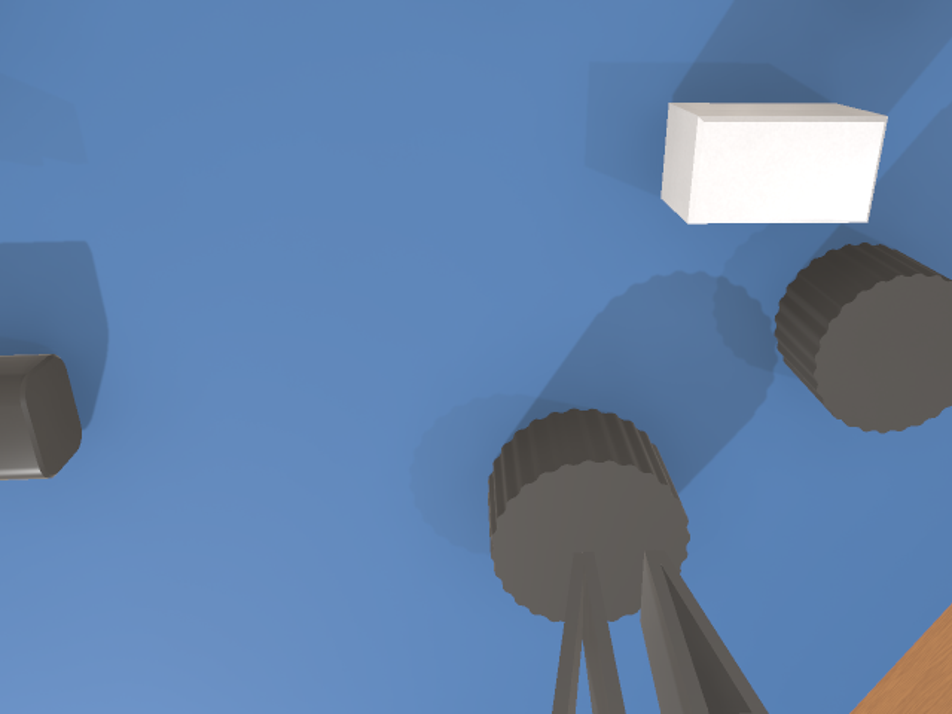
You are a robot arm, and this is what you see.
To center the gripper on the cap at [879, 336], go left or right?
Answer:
right
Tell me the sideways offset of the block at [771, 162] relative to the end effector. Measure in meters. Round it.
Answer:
0.05 m to the right.
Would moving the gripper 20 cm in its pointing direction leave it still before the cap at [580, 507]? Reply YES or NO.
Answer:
NO
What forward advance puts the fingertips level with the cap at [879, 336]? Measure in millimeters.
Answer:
109 mm in the pointing direction.
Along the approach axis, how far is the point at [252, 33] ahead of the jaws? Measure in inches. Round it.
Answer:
About 5 in along the axis.
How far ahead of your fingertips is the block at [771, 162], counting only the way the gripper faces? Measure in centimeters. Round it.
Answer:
11 cm forward.
